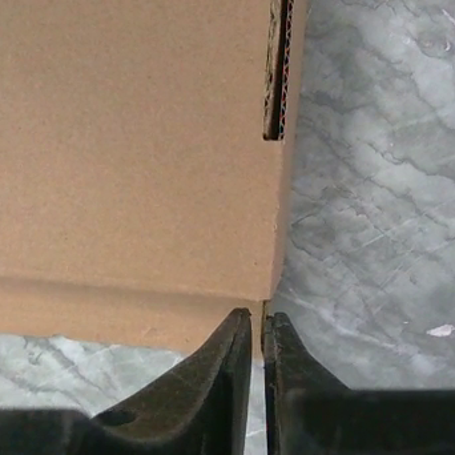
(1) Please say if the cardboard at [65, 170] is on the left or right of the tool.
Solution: left
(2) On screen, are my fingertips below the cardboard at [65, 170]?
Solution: yes
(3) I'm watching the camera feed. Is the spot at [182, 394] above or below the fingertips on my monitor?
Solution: below
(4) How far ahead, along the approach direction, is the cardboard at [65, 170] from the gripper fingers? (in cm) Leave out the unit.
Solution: 1.6
